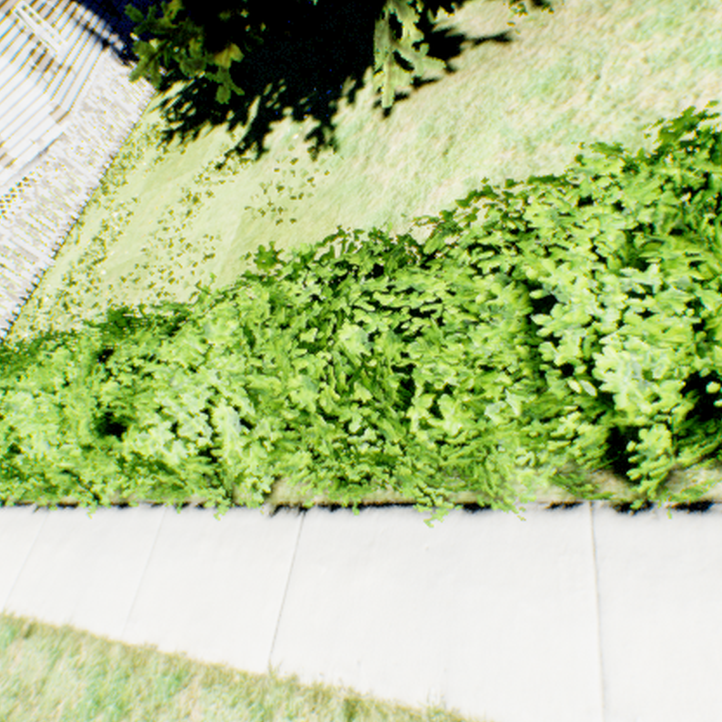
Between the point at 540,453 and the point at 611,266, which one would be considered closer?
the point at 611,266

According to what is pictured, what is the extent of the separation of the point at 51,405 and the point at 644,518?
4.10 metres

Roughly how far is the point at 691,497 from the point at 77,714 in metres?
5.06

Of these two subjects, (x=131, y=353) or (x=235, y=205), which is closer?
(x=131, y=353)

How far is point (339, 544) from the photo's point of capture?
4.24m

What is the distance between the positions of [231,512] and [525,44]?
6.01 meters

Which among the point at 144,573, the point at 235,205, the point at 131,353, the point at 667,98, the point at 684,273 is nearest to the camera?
the point at 684,273

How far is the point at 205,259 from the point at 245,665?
5.50 metres

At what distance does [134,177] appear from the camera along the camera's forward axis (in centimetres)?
1219

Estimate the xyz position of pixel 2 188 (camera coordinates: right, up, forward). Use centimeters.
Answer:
(-1076, 524, 1638)

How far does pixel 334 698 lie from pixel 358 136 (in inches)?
250

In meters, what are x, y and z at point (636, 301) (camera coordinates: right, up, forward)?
(0.97, 0.22, 1.93)

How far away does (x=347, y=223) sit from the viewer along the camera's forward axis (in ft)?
21.2

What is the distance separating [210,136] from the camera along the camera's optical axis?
10.7 m

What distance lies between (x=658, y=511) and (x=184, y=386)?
2759 mm

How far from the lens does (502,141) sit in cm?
558

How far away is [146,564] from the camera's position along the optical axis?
5.35 m

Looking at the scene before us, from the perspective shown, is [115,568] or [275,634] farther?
[115,568]

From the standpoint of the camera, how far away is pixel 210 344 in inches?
140

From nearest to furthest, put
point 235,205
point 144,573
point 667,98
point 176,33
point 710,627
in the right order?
point 710,627 < point 667,98 < point 144,573 < point 176,33 < point 235,205

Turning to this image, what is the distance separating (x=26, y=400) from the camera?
14.5ft

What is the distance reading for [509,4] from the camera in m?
6.73

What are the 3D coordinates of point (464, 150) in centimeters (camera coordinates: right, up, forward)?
(113, 232, 587)
